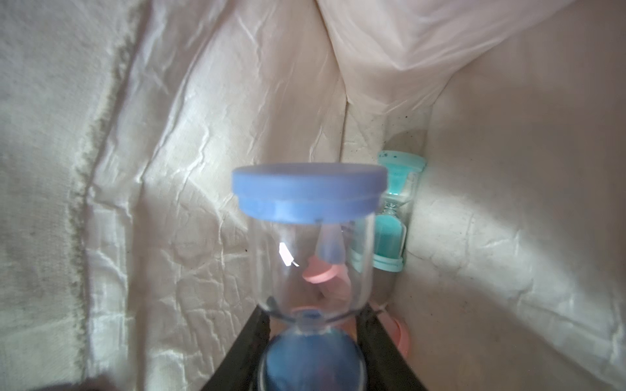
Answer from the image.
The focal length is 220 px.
[request] Say which is nearer to the lens: the spot at pixel column 74, row 49 or the spot at pixel column 426, row 256. Answer in JSON.
[reply] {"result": "spot at pixel column 74, row 49"}
[request] depth of the spot at pixel column 201, row 279
Report lengths in centimeters. Roughly is fine. Answer in JSON.
[reply] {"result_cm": 13}
[request] By how much does the camera's distance to the spot at pixel column 463, row 364 exceed its distance to the spot at pixel column 567, row 219? Report lengths in centimeters. Roughly is fine. Answer in JSON.
[reply] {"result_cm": 4}
[request] Does the camera see the spot at pixel column 448, row 119 from a shorter distance than the spot at pixel column 48, row 376? Answer in JSON.
[reply] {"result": false}
